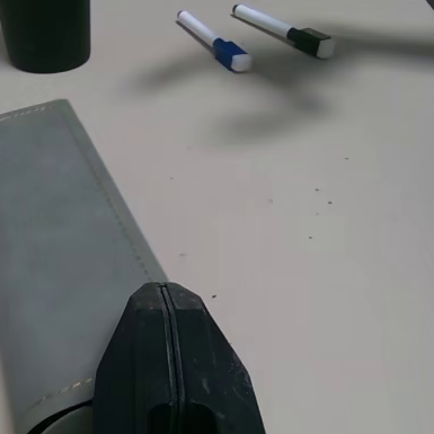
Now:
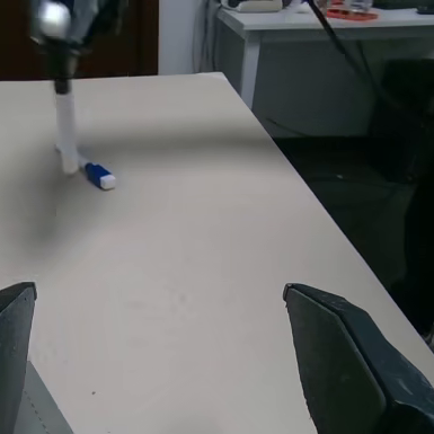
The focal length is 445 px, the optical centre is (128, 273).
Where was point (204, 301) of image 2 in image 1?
[355, 209]
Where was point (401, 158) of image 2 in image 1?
out of view
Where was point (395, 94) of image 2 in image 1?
out of view
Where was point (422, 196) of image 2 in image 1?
out of view
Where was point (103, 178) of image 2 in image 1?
[235, 57]
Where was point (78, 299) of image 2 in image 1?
[197, 184]
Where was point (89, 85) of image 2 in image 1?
out of view
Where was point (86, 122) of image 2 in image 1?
out of view
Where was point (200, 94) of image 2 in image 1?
out of view
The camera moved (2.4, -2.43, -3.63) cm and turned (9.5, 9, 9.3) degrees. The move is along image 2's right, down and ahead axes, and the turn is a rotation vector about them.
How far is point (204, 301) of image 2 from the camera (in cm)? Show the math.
Same point in image 1: (355, 209)
Lens distortion: small
Without the rotation = (355, 209) rotated by (-9.5, -9, -9.3) degrees = (264, 257)
Disparity in x = 264 - 204 = 60 px
Pixels from centre = 264 - 128 = 136 px
Depth = (focal length * move right - pixels from centre * move ahead) / disparity = (445 * 2.4 - 136 * (-3.63)) / 60 = (1068 - (-493.68)) / 60 = 1561.68 / 60 = 26.0 cm
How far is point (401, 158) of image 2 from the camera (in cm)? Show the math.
Same point in image 1: out of view, so can't triangulate
Estimated depth: about 184.4 cm
